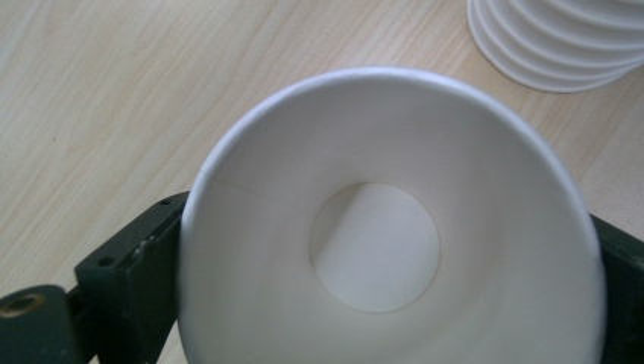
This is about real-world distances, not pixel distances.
| line length the spot at pixel column 122, row 100 to the spot at pixel column 61, row 125 | 4.0 cm |
| camera range to the spot at pixel column 249, row 65 | 18.2 cm |
| the spot at pixel column 122, row 100 range from camera | 18.9 cm |
| spatial distance the spot at pixel column 394, row 59 to the spot at pixel column 249, row 65 | 7.8 cm |
